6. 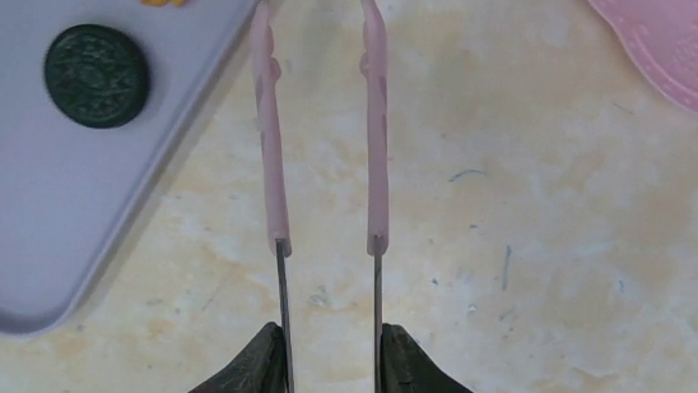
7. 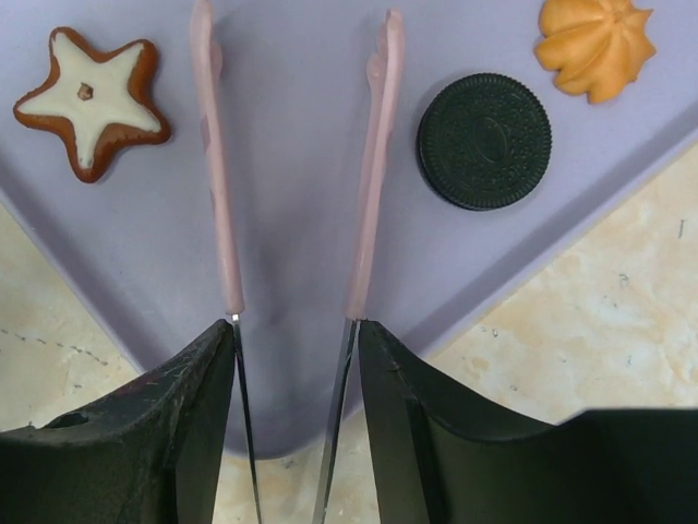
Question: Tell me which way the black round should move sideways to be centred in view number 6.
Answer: right

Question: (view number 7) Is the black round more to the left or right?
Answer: right

